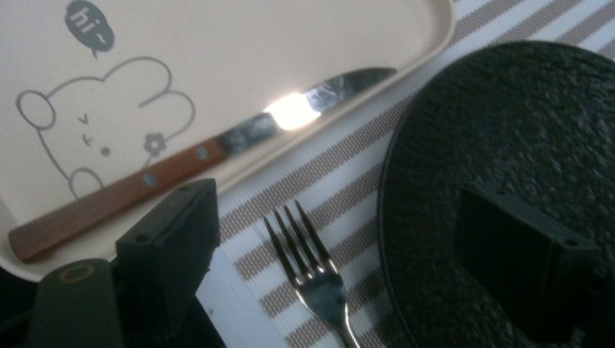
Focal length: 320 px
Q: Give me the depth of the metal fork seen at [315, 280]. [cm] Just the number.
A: 16.2
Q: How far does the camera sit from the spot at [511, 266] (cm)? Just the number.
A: 7.5
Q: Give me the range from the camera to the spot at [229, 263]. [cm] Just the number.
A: 15.8
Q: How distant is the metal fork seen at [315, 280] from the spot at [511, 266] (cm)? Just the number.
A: 10.3
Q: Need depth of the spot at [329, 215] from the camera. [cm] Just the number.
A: 16.9
